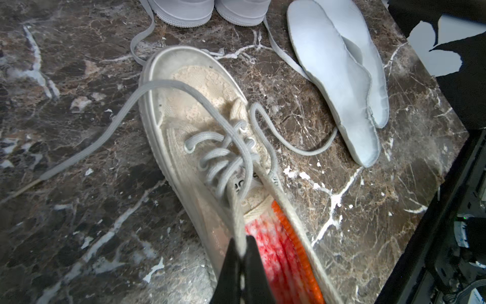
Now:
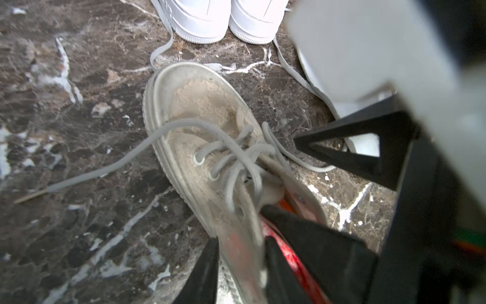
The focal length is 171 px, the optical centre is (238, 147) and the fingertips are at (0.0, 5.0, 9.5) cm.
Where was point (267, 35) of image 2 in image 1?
[257, 16]
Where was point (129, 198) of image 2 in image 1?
[118, 194]
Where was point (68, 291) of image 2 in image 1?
[62, 289]
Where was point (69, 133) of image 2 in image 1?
[48, 131]
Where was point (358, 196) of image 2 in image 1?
[349, 181]
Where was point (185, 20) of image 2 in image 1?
[167, 1]
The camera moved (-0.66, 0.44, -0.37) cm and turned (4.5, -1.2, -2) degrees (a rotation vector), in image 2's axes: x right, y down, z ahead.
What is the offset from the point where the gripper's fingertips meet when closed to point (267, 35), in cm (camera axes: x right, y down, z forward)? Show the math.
Match in image 1: (257, 16)
Lens distortion: small
Corrected for the turn = (257, 16) rotated by (-4.5, 1.2, 2) degrees = (264, 37)
Disparity in x = 264 - 267 = -3 px, too small to triangulate
Depth by eye ≈ 23.7 cm
Right of the camera ≈ 4.1 cm
Down from the camera ≈ -14.5 cm
Offset = (right, down, depth) - fingertips = (4.1, -14.5, 23.7) - (0.0, 5.0, 9.5) = (4.1, -19.5, 14.2) cm
If I closed now, would that point be between the fingertips? no
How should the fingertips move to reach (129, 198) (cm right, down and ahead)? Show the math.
Match in image 1: (118, 194)
Lens distortion: small
Corrected for the turn = (118, 194) rotated by (-4.5, 1.2, 2) degrees = (119, 204)
Disparity in x = 119 - 129 = -10 px
Pixels from centre = 119 - 238 = -119 px
Depth = (focal length × move right - pixels from centre × move ahead) / disparity = (171 × (-0.66) - (-119) × (-0.37)) / (-10) = (-112.86 - 44.03) / (-10) = -156.89 / (-10) = 15.7 cm
Right of the camera ≈ -10.0 cm
Down from the camera ≈ 4.4 cm
Offset = (right, down, depth) - fingertips = (-10.0, 4.4, 15.7) - (0.0, 5.0, 9.5) = (-10.0, -0.6, 6.2) cm
If I closed now, would that point be between the fingertips? no
